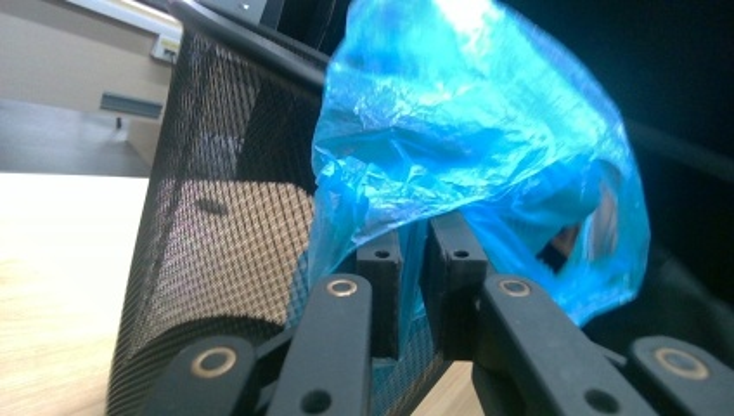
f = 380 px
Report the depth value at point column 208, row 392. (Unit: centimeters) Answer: roughly 5.0 cm
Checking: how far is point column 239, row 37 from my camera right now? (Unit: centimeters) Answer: roughly 12.9 cm
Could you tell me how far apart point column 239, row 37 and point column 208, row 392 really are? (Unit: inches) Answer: roughly 4.6 in
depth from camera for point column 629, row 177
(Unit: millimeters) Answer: roughly 111 mm
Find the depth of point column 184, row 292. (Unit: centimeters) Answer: roughly 18.7 cm
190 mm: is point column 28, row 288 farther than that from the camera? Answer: yes
